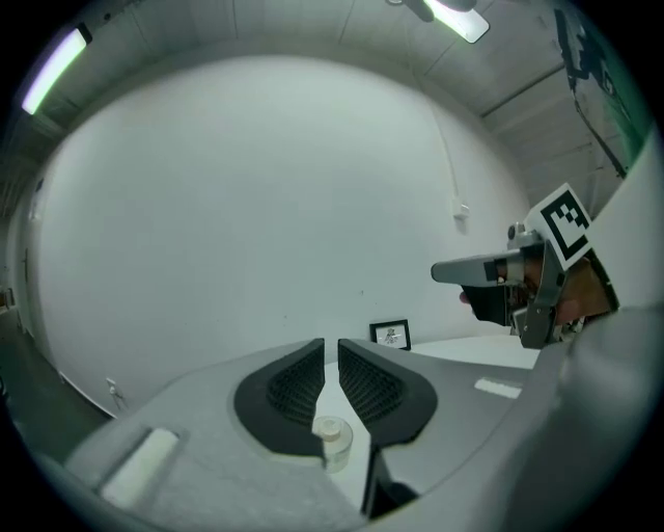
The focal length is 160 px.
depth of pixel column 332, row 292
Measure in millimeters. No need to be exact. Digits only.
488
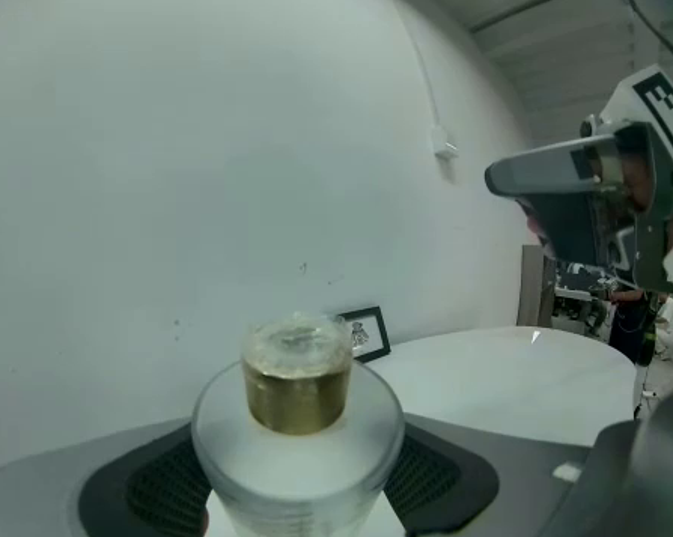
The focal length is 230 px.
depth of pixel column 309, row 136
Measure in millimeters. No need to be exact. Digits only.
450
